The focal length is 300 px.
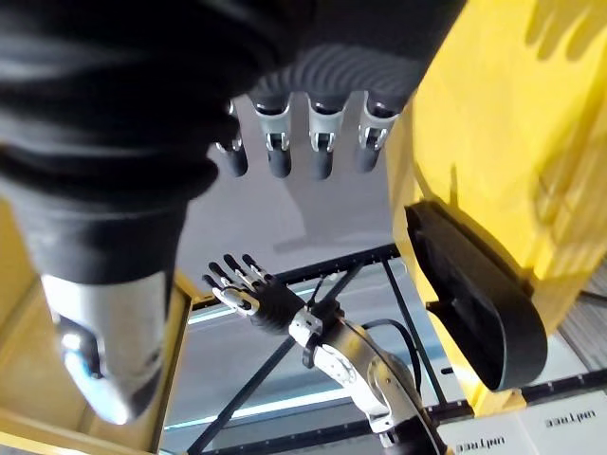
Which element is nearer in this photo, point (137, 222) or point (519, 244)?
point (137, 222)

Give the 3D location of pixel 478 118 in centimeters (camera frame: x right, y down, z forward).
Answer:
(18.4, -12.1, 29.4)

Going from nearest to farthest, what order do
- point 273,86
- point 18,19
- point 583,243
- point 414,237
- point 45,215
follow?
point 18,19 < point 45,215 < point 273,86 < point 583,243 < point 414,237

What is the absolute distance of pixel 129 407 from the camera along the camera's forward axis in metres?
0.133

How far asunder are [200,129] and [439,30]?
0.068m

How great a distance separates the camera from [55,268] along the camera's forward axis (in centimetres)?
8.2

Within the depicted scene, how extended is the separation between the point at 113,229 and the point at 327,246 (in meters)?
0.955

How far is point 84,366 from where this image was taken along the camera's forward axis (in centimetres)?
10.7

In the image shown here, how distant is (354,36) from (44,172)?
7.9 cm

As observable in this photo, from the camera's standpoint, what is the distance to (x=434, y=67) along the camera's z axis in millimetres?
353

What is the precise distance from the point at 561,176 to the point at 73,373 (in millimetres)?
310

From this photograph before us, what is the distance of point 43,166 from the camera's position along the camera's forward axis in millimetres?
63

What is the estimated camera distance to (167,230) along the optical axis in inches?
3.27

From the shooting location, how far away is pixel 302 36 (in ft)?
0.228

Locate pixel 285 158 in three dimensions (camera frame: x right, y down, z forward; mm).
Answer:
(-2, -59, 211)

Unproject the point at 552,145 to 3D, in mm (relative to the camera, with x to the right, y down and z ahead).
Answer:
(185, -68, 211)

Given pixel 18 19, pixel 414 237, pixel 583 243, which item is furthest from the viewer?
pixel 414 237

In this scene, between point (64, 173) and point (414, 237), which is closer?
point (64, 173)

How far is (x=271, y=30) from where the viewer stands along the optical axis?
0.200 feet

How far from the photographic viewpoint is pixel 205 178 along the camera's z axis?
7.8cm

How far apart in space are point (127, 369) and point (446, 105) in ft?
1.315

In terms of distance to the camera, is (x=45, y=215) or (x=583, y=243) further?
(x=583, y=243)

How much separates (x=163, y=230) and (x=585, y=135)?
10.12 inches
